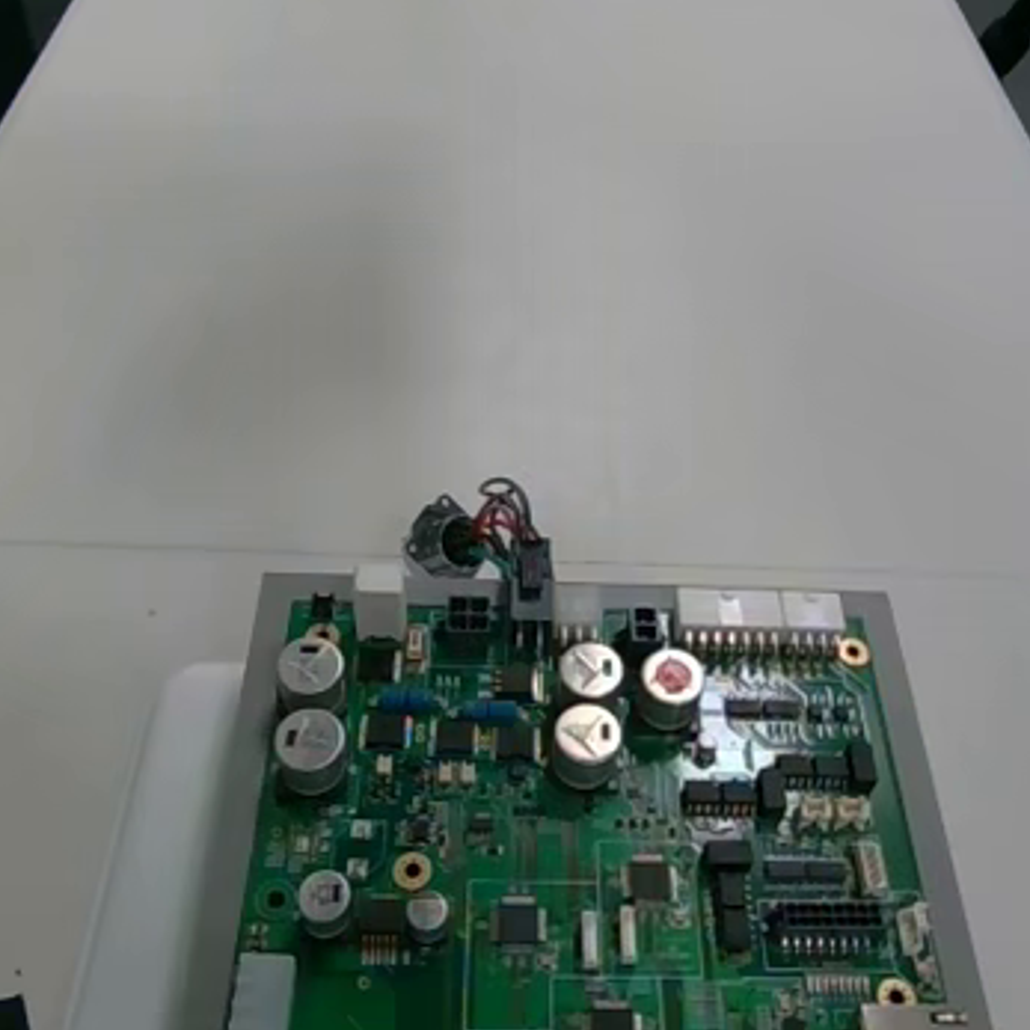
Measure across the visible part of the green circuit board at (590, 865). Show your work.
Actual span ~ 16.9 cm
Opposite edges: (250, 865), (915, 865)
Span in the image = 915 - 250 = 665 px
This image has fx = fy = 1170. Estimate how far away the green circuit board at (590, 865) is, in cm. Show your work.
Distance = focal length * actual span / span in the image = 1170 * 16.9 / 665 = 29.7 cm
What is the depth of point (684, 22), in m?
0.933
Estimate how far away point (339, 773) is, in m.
0.302
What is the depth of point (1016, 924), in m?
0.441
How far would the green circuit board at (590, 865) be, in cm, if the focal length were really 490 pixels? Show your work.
Distance = focal length * actual span / span in the image = 490 * 16.9 / 665 = 12.5 cm
